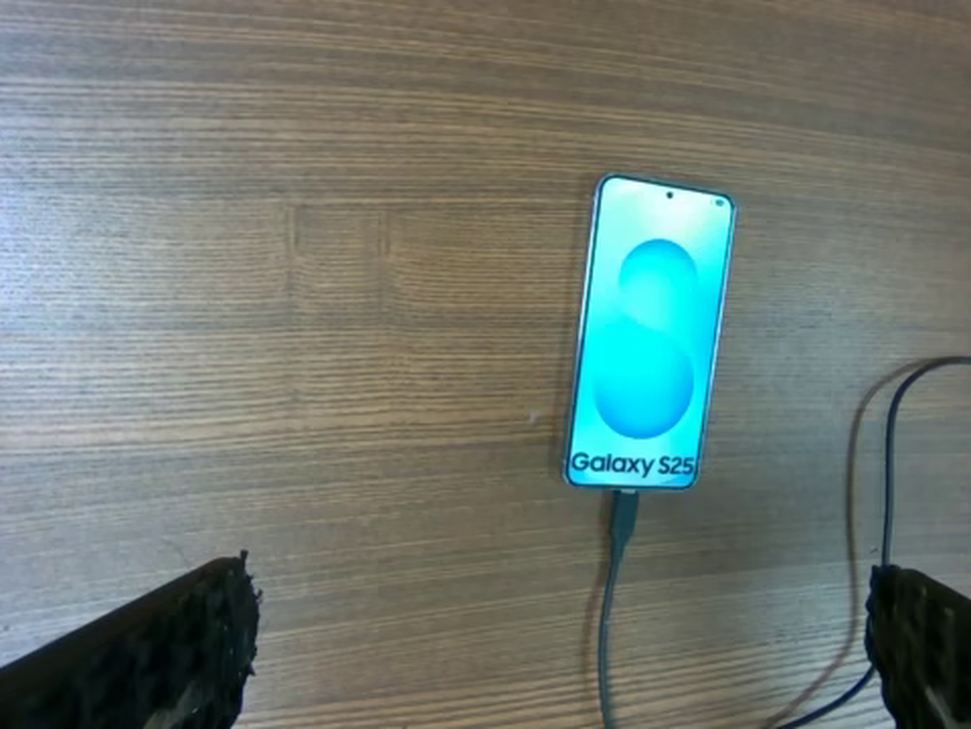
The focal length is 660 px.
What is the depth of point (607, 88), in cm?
30.0
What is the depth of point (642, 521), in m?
0.335
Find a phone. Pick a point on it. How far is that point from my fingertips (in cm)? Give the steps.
Where the fingertips would meet: at (567, 598), depth ~ 9.5 cm
Phone: at (660, 223), depth ~ 30.7 cm
Ahead = object depth - fingertip depth = 30.7 - 9.5 = 21.2 cm
Right of the fingertips ~ 4.1 cm
Down from the fingertips ~ -10.0 cm
Total distance = sqrt(ahead**2 + right**2 + down**2) = sqrt(21.2**2 + 4.1**2 + (-10.0)**2) = 23.8 cm
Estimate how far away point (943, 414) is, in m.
0.385
